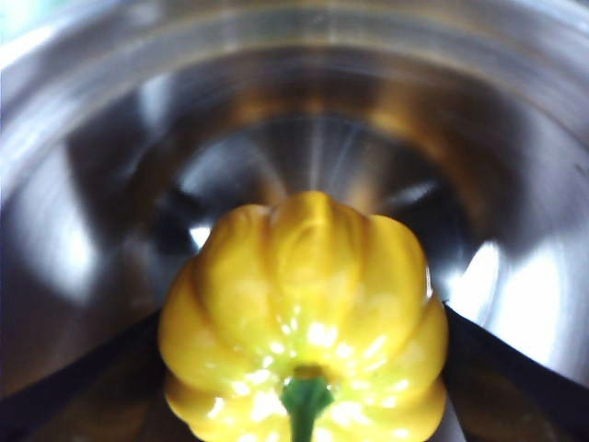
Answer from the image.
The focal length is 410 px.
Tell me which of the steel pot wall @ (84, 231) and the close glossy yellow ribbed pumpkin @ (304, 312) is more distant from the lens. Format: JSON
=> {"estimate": "steel pot wall"}
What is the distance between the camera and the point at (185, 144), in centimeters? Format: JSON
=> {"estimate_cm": 13.2}
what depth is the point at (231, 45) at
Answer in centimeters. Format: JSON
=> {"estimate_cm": 11.6}
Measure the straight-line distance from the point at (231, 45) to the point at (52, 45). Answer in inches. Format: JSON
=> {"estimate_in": 1.7}
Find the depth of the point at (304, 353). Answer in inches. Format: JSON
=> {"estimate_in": 3.6}
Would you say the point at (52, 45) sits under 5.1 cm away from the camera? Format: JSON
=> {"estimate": false}
